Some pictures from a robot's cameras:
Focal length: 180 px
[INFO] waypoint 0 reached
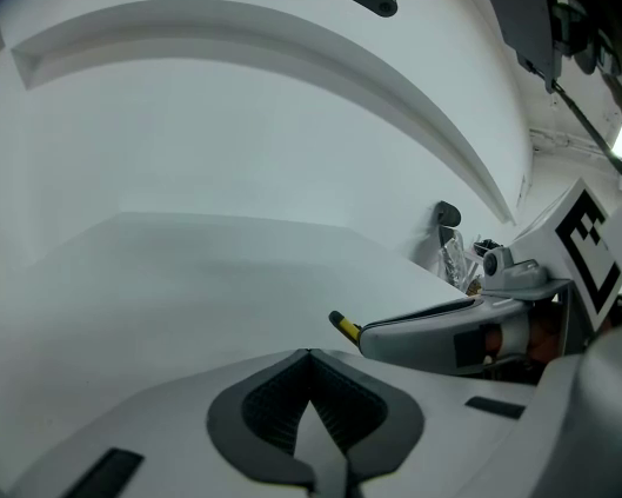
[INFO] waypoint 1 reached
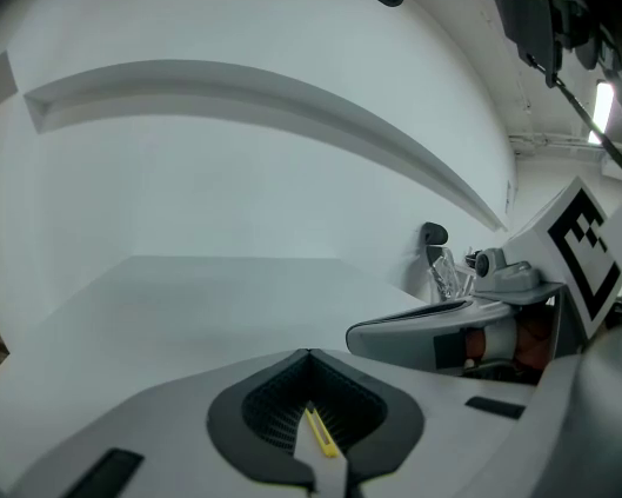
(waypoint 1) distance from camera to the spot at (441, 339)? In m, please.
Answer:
Approximately 0.079 meters
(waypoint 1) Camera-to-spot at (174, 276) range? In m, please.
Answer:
Approximately 0.450 meters
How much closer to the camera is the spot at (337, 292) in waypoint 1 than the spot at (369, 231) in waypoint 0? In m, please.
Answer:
0.425 meters
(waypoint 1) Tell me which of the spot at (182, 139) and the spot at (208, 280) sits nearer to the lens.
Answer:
The spot at (208, 280)
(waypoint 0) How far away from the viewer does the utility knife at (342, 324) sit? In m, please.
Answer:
Approximately 0.130 meters
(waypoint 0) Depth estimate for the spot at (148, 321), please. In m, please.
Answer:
Approximately 0.146 meters
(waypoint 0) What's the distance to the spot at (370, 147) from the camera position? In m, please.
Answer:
Approximately 0.762 meters
